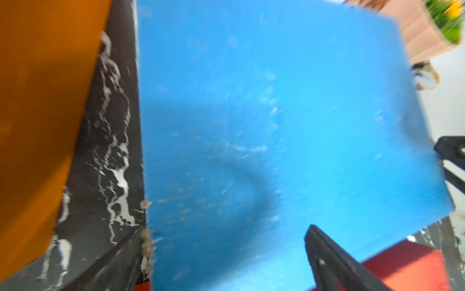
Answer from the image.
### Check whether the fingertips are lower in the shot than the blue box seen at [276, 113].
Yes.

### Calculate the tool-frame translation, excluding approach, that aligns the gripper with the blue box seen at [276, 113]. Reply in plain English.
To center the blue box seen at [276, 113] on the tool axis, the gripper moves 3.9 centimetres to the right and 4.9 centimetres up.

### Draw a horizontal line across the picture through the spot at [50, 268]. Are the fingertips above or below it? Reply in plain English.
In the picture, the fingertips are above the spot at [50, 268].

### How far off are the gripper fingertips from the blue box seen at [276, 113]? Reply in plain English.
From the end effector fingertips to the blue box seen at [276, 113] it is 8.9 centimetres.

